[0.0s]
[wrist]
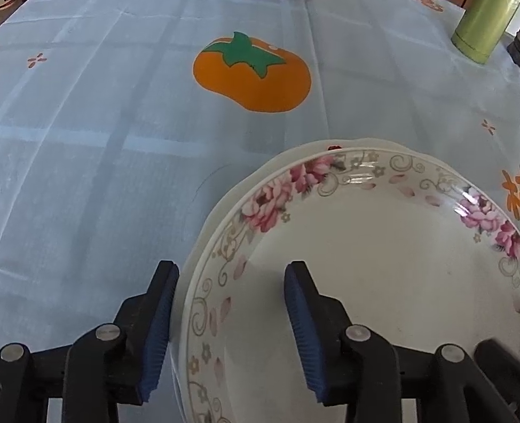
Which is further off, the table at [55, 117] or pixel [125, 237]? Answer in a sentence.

Of the table at [55, 117] and pixel [125, 237], the one farther from the camera is the table at [55, 117].

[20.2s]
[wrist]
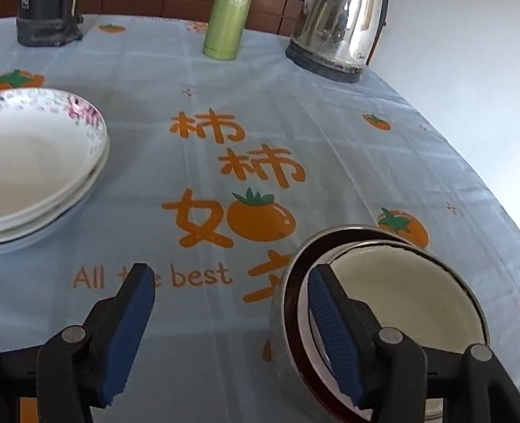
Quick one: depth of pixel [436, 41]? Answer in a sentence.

Pixel [436, 41] has a depth from the camera of 168.7 cm.

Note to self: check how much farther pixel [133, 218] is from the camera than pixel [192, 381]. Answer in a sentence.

Depth-wise, pixel [133, 218] exceeds pixel [192, 381] by 6.7 cm.

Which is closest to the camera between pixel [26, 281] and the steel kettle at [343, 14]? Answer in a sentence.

Comparing pixel [26, 281] and the steel kettle at [343, 14], the smaller distance from the camera belongs to pixel [26, 281].

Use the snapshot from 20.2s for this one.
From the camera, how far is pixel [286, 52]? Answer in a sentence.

The range from the camera to pixel [286, 52] is 59.9 cm.

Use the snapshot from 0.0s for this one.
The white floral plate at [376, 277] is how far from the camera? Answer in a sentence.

The range from the camera to the white floral plate at [376, 277] is 14.4 cm.

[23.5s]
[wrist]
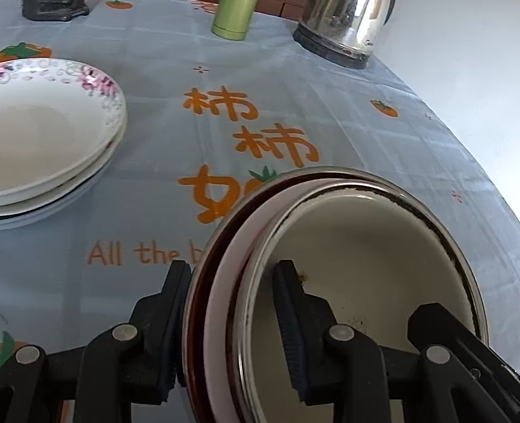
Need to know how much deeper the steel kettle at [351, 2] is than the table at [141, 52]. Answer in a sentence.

Along the optical axis, the steel kettle at [351, 2] is offset behind the table at [141, 52] by 12.7 cm.

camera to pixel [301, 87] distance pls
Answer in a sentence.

Looking through the camera, pixel [301, 87] is about 41.7 cm away.

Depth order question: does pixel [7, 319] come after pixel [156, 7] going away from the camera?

nope

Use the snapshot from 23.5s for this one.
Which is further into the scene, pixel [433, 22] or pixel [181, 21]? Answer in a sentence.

Depth comparison of pixel [433, 22] and pixel [181, 21]: the farther is pixel [433, 22].

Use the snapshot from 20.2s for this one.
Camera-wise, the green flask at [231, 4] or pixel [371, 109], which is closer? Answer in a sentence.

When the green flask at [231, 4] and pixel [371, 109] are compared by distance to the camera, the closer is the green flask at [231, 4].

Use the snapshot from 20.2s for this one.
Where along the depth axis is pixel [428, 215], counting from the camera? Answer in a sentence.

The photo places pixel [428, 215] at a depth of 33.7 cm.

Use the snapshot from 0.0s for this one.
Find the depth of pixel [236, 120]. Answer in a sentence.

The camera sees pixel [236, 120] at a depth of 20.0 cm.

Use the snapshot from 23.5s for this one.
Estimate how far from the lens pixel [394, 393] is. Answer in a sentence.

The depth of pixel [394, 393] is 7.1 cm.

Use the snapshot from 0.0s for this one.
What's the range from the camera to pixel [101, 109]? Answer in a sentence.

From the lens, pixel [101, 109] is about 18.9 cm away.

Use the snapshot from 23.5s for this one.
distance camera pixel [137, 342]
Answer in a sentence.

Pixel [137, 342] is at a depth of 7.2 cm.

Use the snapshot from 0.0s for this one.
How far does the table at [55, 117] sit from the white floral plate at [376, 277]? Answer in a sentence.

distance from the white floral plate at [376, 277] to the table at [55, 117] is roughly 21.3 cm

